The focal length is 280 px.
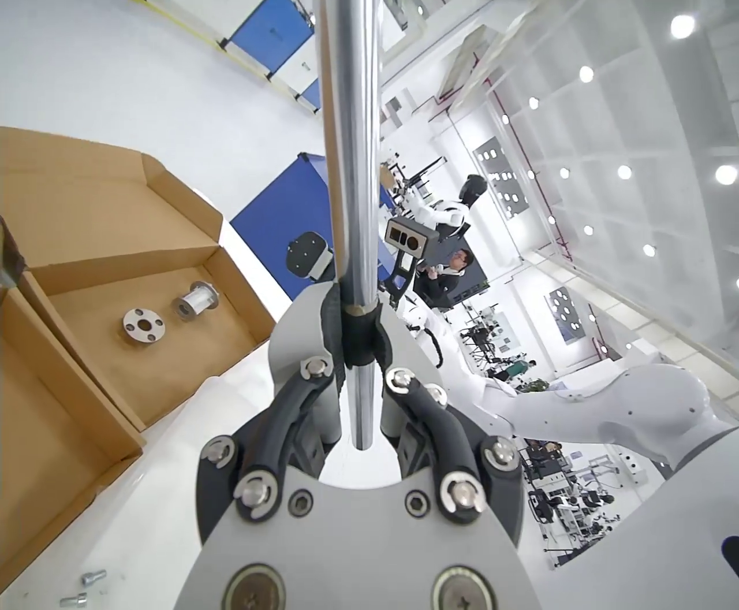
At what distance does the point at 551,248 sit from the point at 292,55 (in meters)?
7.109

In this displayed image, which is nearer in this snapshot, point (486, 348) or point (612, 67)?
point (612, 67)

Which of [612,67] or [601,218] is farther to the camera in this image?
[601,218]

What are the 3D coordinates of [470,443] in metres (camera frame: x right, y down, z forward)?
(0.031, 0.037, 0.077)

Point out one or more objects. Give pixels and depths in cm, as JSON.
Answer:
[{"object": "rod", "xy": [346, 143], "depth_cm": 8.0}]

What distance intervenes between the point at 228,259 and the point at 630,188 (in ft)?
19.722

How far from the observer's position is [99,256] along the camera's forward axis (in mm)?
338

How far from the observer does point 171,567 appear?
0.945 ft

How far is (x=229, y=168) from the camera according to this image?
2146mm

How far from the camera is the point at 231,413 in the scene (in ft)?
1.506

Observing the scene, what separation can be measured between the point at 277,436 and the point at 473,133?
8.295 meters

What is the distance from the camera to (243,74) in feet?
12.215

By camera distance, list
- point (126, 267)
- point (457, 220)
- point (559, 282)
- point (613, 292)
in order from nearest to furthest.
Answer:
point (126, 267), point (457, 220), point (613, 292), point (559, 282)

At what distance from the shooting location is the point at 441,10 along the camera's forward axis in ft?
14.172

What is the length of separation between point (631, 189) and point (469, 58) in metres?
4.494

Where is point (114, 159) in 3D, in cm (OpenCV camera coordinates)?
(-45.5, -28.1, 47.8)

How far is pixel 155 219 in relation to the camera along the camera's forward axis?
46.8 centimetres

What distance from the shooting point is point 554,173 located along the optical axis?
567.2cm
